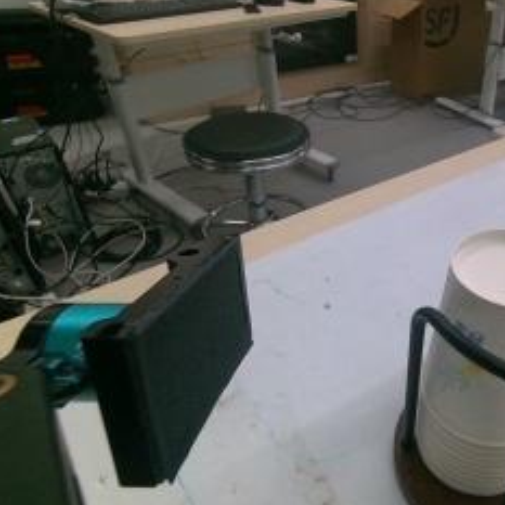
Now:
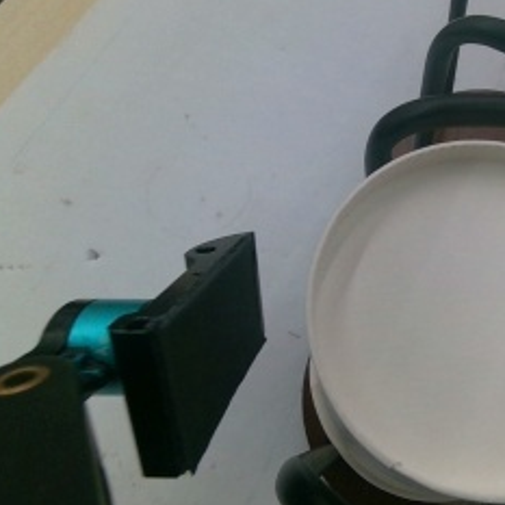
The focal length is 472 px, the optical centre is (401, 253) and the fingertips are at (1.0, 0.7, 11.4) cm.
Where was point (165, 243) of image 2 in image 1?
[365, 317]
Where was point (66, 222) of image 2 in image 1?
[322, 287]
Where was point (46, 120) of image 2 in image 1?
[337, 244]
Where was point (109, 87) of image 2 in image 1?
[373, 241]
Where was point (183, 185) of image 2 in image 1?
[387, 294]
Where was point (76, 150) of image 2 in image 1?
[344, 260]
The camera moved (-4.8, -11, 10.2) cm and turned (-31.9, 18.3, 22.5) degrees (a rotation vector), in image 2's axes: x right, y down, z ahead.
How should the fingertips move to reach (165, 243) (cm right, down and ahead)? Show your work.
In image 1: (365, 317)
Lens distortion: small
Corrected for the turn = (365, 317) rotated by (31.9, -18.3, -22.5) degrees = (170, 86)
Parallax in y = 86 - 243 = -157 px
Pixels from centre = 86 - 253 = -167 px
Depth = (focal length * move down - pixels from centre * move ahead) / parallax = (472 * (-11) - (-167) * 10.2) / (-157) = (-5192 - (-1703.4)) / (-157) = -3488.6 / (-157) = 22.2 cm
Right of the camera = (x - centre x) * depth / focal length = (165 - 401) * 22.2 / 472 = -11.1 cm
Down from the camera = (y - centre y) * depth / focal length = (243 - 253) * 22.2 / 472 = -0.5 cm
Offset = (right, down, depth) - fingertips = (-11.1, -0.5, 22.2) - (1.0, 0.7, 11.4) = (-12.1, -1.2, 10.8) cm
Is that point where the fingertips would close? no
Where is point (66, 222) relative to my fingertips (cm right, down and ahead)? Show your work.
In image 1: (322, 287)
Lens distortion: small
Corrected for the turn = (322, 287) rotated by (31.9, -18.3, -22.5) degrees = (98, 70)
Parallax in y = 70 - 222 = -152 px
Pixels from centre = 70 - 253 = -183 px
Depth = (focal length * move down - pixels from centre * move ahead) / parallax = (472 * (-11) - (-183) * 10.2) / (-152) = (-5192 - (-1866.6)) / (-152) = -3325.4 / (-152) = 21.9 cm
Right of the camera ~ -15.8 cm
Down from the camera ~ -1.5 cm
Offset = (right, down, depth) - fingertips = (-15.8, -1.5, 21.9) - (1.0, 0.7, 11.4) = (-16.8, -2.2, 10.5) cm
Is that point where the fingertips would close? no
